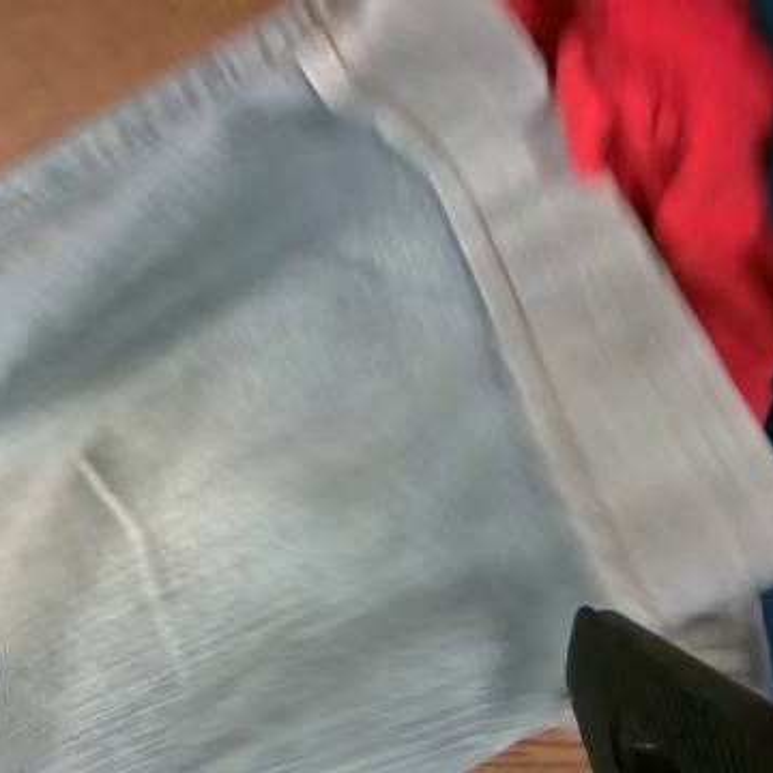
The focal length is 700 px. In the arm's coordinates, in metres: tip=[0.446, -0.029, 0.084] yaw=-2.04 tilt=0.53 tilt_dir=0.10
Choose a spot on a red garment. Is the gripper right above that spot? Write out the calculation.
Red garment: pixel (668, 74)
Spot straight below the gripper: (406, 518)
Gap right in the picture ≈ 0.062 m
Gap up in the picture ≈ 0.106 m
Picture right, in the arm's axes = (cos(yaw), sin(yaw)) = (cos(-2.04), sin(-2.04)) = (-0.452, -0.892)
Picture up, in the arm's axes = (-sin(yaw), cos(yaw)) = (0.892, -0.452)
Move = gap right × picture right + gap up × picture up = 0.062 × (-0.452, -0.892) + 0.106 × (0.892, -0.452) = (0.067, -0.103) m
Target = tip + move = (0.446, -0.029) + (0.067, -0.103) = (0.513, -0.132) m
Distance to move = √(0.067² + (-0.103)²) = 0.123 m
Lined up (within 0.02 m)? 0.123 ≥ 0.02, so no
